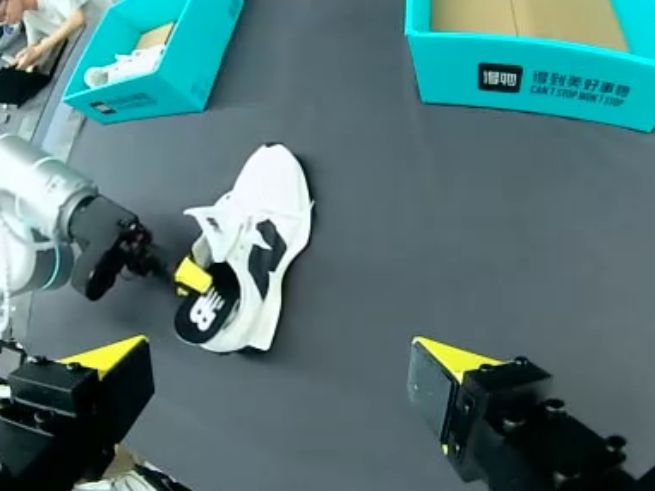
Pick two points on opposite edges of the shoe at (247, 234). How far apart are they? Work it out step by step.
Actual span ≈ 26.9 cm
Endpoints: (236, 349), (255, 152)
Span in pixels = √((255 − 236)² + (349 − 152)²) = 198 px
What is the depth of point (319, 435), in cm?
40.0
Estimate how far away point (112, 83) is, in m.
0.602
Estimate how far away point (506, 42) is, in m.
0.298
